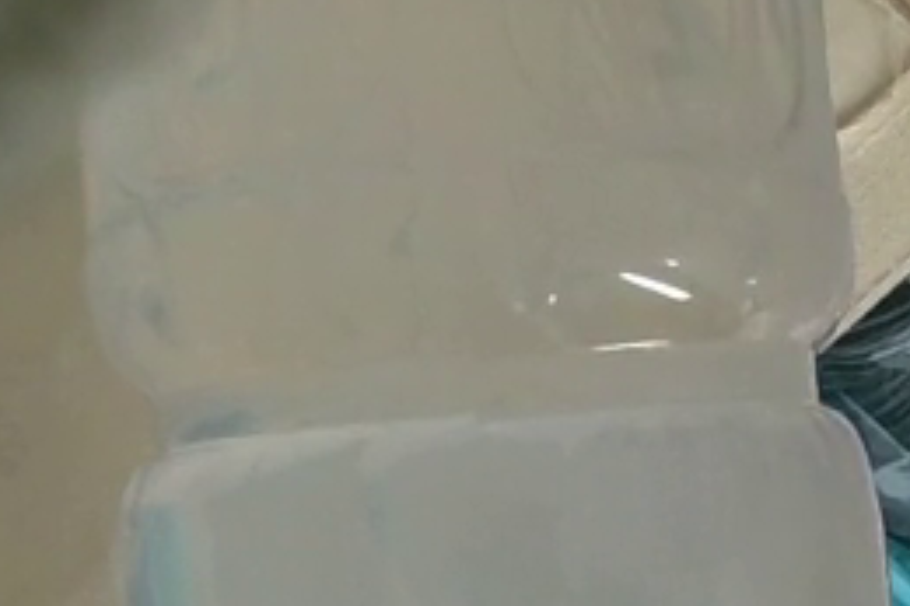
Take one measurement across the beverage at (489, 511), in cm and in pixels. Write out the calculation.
Physical span ~ 5.6 cm
Edges: (125, 542), (868, 479)
Apparent span = sqrt((868 - 125)**2 + (542 - 479)**2) = 746 px
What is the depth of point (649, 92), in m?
0.10
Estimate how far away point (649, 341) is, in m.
0.10
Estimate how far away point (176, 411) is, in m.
0.10
